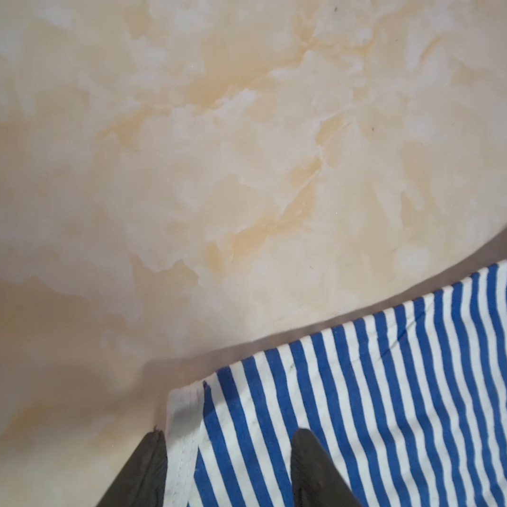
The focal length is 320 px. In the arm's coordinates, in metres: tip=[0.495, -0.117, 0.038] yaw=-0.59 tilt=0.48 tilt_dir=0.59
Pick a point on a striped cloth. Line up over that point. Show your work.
Striped cloth: at (486, 403)
Where the gripper would land: (208, 421)
Error right in the picture ≈ 0.132 m
Error up in the picture ≈ -0.007 m (measured parallel to the ground, though from here the point appears above the landing spot)
Picture right, in the arm's axes = (cos(yaw), sin(yaw)) = (cos(-0.59), sin(-0.59)) = (0.831, -0.556)
Picture up, in the arm's axes = (-sin(yaw), cos(yaw)) = (0.556, 0.831)
Move = error right · picture right + error up · picture up = 0.132 · (0.831, -0.556) + (-0.007) · (0.556, 0.831) = (0.106, -0.079) m
Target = tip + move = (0.495, -0.117) + (0.106, -0.079) = (0.601, -0.196) m
Length of the move = √(0.106² + (-0.079)²) = 0.132 m
Lined up before moving (within 0.02 m)? 0.132 ≥ 0.02, so no
